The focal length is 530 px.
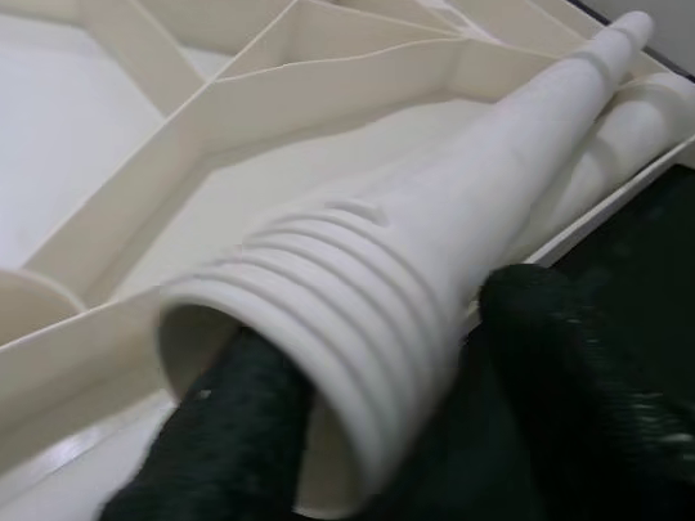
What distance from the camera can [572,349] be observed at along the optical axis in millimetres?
65

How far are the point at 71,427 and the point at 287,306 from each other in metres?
0.085

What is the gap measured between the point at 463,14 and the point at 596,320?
0.362 metres

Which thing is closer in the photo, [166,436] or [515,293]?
[166,436]

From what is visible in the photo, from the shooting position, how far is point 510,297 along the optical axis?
0.262 feet

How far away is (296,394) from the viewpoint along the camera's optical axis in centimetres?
6.2

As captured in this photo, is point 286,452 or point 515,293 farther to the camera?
point 515,293

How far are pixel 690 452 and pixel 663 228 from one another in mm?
262

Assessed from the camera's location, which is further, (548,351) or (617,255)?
(617,255)

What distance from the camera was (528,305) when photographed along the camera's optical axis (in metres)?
0.076

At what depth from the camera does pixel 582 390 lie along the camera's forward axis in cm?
6.2

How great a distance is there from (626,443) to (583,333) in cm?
1.5

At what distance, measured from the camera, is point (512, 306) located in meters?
0.078

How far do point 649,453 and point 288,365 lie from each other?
41 millimetres

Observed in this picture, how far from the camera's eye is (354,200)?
9.2 cm

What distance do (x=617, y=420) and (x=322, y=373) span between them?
34 millimetres

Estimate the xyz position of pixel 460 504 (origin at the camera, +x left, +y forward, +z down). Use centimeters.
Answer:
(-3.2, 14.9, 7.0)

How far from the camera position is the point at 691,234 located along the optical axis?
0.921 feet

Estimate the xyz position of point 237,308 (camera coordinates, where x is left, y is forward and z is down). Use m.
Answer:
(0.013, 0.065, 0.006)

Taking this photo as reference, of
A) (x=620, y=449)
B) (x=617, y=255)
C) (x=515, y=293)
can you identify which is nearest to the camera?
(x=620, y=449)

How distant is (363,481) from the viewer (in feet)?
0.227

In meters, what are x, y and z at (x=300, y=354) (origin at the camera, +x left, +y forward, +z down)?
(0.006, 0.062, 0.011)

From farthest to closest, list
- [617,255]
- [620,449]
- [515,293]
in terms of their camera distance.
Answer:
[617,255], [515,293], [620,449]
